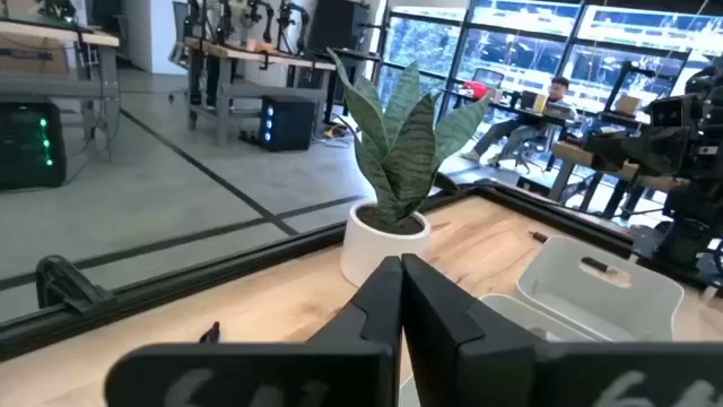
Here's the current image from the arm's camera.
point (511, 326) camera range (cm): 6.4
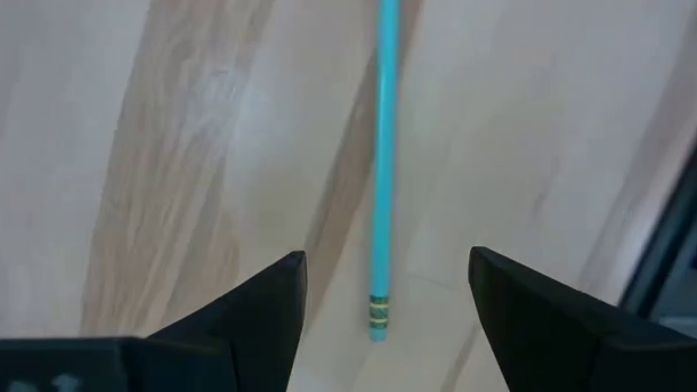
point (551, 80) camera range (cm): 15.3
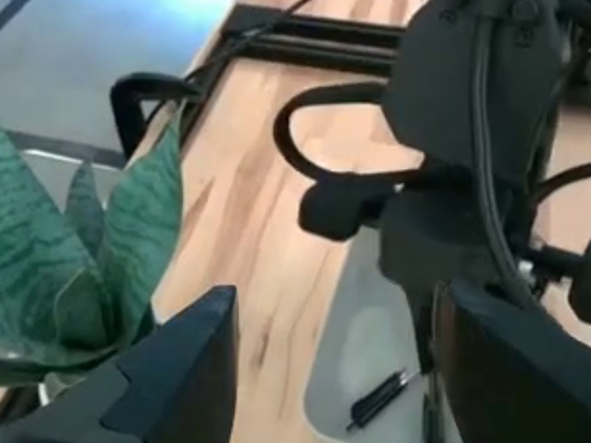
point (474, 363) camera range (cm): 9.0
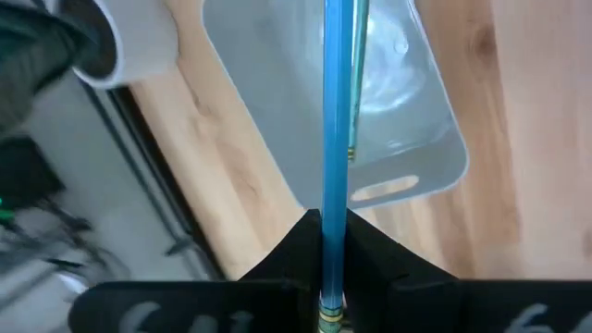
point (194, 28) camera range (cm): 31.7
